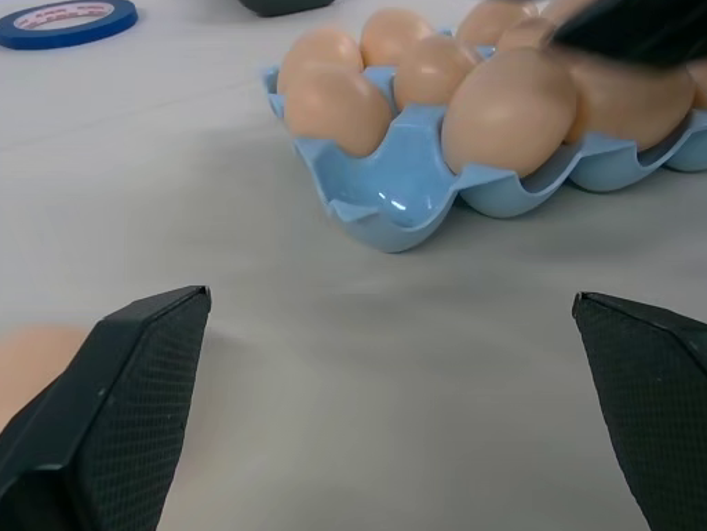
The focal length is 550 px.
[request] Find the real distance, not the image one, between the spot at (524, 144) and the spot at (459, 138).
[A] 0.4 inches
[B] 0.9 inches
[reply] [B] 0.9 inches
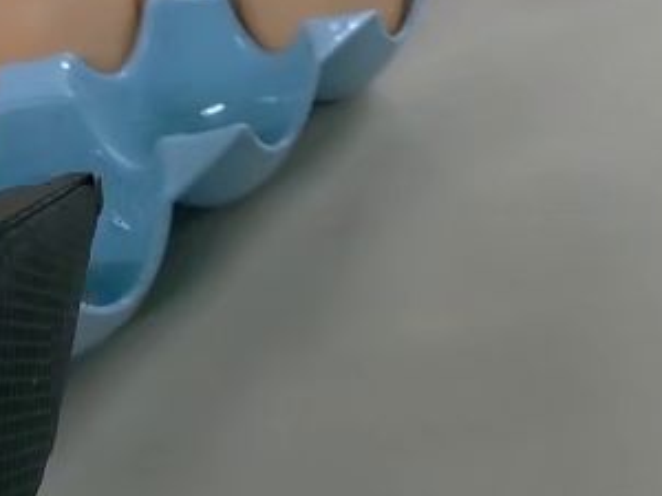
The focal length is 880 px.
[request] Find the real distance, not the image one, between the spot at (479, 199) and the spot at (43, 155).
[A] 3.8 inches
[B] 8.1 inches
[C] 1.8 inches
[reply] [A] 3.8 inches
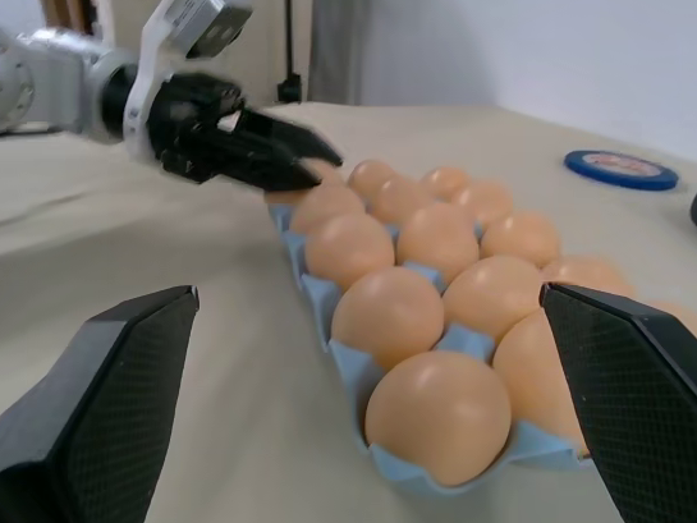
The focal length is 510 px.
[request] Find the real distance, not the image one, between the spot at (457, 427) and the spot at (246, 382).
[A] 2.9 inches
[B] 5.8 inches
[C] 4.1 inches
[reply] [C] 4.1 inches
